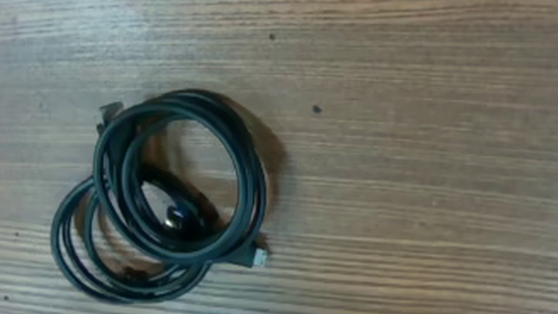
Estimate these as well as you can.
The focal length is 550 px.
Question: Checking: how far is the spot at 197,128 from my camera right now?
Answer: 32.1 centimeters

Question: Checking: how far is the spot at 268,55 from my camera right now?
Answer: 29.8 centimeters

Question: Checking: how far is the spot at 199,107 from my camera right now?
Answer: 30.0 centimeters

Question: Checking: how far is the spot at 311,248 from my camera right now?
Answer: 32.7 centimeters

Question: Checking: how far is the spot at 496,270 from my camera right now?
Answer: 30.3 centimeters

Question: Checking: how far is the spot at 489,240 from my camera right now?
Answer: 29.9 centimeters

